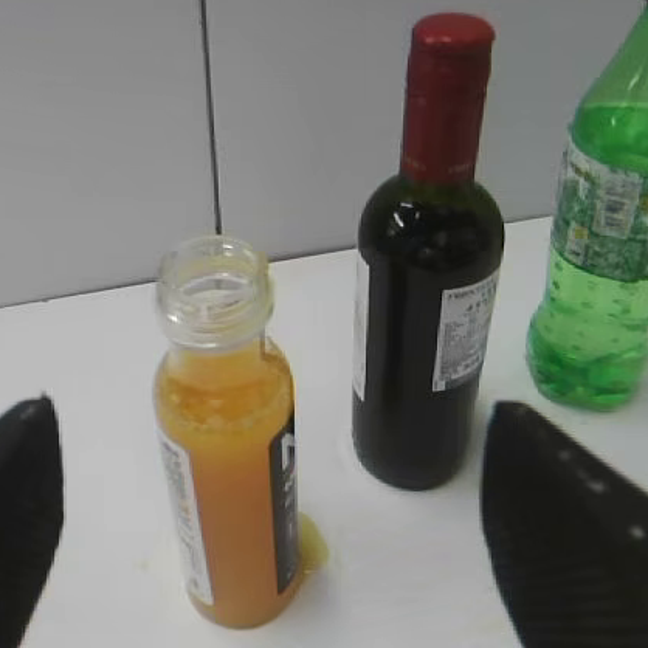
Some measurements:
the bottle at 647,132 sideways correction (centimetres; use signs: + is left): -16
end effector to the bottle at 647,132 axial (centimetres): 22
